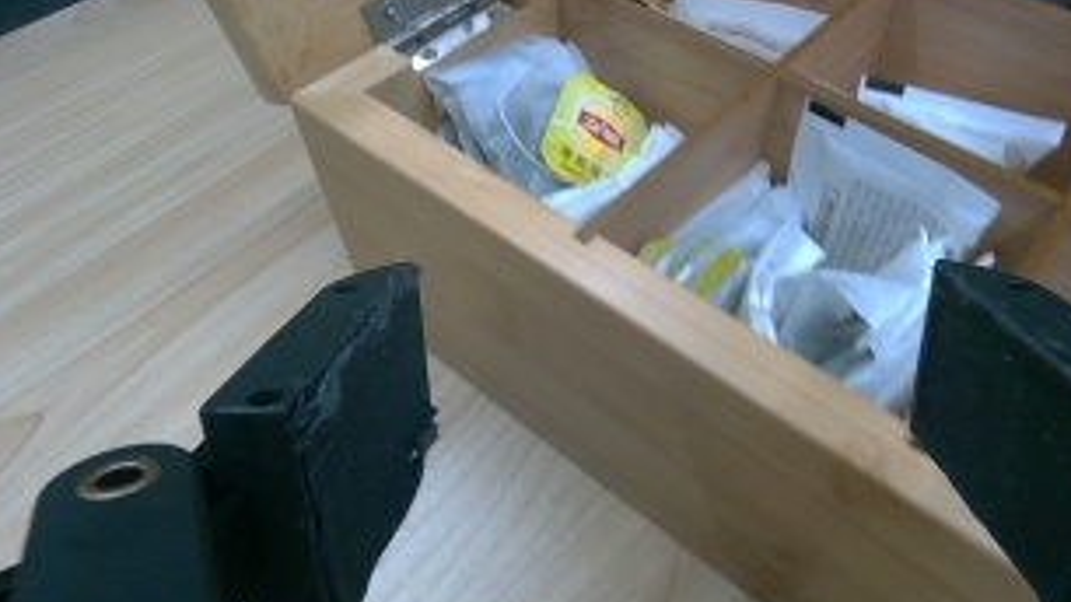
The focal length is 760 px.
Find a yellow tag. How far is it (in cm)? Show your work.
Position in the image: (593, 131)
Opposite edges: (554, 115), (632, 154)
Size in pixels = √((632 - 554)² + (154 - 115)²) = 87 px
Real size ≈ 2.3 cm
Depth = focal length × real size / size in pixels = 760 × 2.3 / 87 = 20.1 cm
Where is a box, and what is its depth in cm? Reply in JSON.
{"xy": [768, 467], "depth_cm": 13.6}
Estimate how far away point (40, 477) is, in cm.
19.3
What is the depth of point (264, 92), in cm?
17.6
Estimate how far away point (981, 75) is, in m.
0.215
